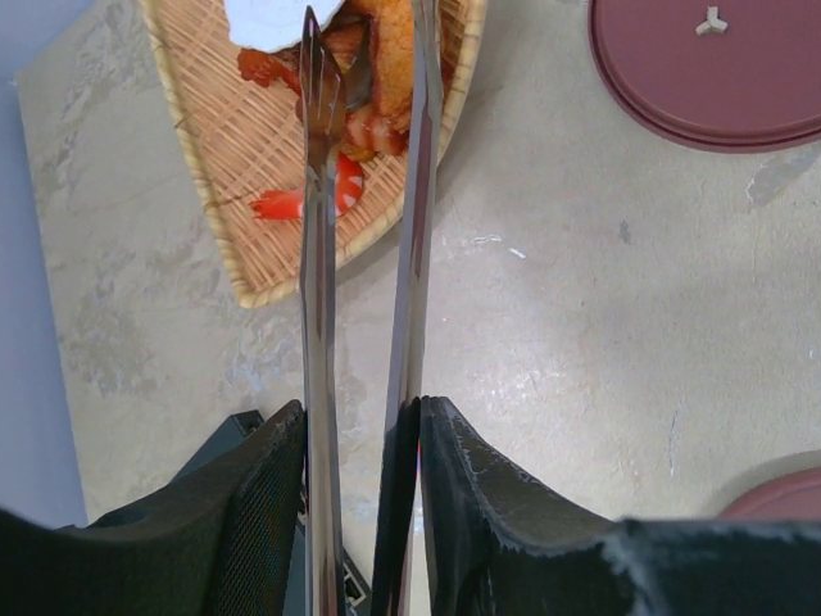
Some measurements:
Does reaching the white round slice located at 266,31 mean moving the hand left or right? left
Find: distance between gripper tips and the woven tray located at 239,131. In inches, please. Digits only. 10.8
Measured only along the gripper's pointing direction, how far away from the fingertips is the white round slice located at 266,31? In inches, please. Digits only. 8.5
